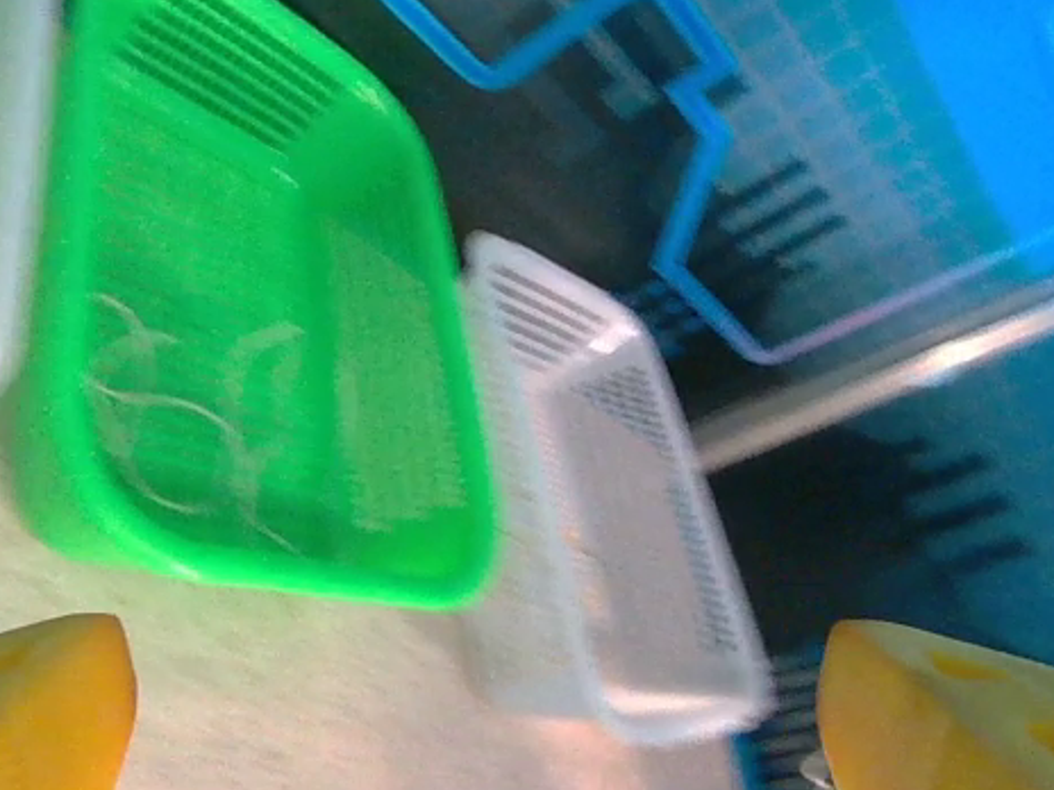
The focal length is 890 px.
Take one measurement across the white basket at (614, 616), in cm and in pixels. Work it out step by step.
Actual size ≈ 34.1 cm
Opposite edges: (474, 237), (651, 745)
Apparent size = sqrt((651 - 474)^2 + (745 - 237)^2) = 538 px
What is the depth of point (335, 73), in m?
0.594
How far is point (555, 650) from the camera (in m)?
0.510
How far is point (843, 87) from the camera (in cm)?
66.1
